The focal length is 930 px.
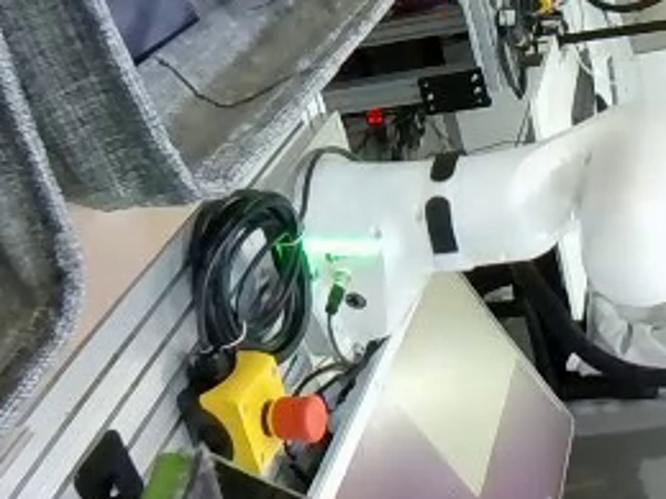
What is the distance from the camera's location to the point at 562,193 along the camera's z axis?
0.825 meters

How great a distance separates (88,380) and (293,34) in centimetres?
28.2

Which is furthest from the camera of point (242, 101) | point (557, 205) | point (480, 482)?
point (480, 482)

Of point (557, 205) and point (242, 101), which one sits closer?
point (242, 101)

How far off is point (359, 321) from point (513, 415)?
13.25 inches

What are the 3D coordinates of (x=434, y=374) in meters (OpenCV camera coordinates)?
(0.115, 0.145, 1.058)

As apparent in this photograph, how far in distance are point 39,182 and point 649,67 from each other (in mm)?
3232

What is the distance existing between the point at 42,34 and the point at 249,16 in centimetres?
23.3

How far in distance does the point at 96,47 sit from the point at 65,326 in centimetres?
9.4

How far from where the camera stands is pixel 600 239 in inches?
30.92

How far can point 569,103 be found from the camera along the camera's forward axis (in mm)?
2252

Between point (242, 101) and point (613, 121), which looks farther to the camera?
point (613, 121)

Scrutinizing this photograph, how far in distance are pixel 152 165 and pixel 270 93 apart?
13.0 centimetres

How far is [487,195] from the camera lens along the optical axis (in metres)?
0.848

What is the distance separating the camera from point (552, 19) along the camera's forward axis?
213.8 cm

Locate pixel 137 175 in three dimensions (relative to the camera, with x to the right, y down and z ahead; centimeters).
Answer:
(-7.1, -2.6, 33.2)

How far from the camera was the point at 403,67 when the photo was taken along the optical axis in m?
2.011

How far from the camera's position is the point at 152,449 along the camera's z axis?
0.691 metres

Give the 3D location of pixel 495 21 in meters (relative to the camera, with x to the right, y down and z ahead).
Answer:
(0.325, -0.461, 1.822)

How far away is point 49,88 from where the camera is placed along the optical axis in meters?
0.317

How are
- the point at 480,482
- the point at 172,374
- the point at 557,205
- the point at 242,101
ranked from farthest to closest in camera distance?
the point at 480,482 → the point at 557,205 → the point at 172,374 → the point at 242,101

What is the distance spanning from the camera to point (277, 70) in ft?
1.553
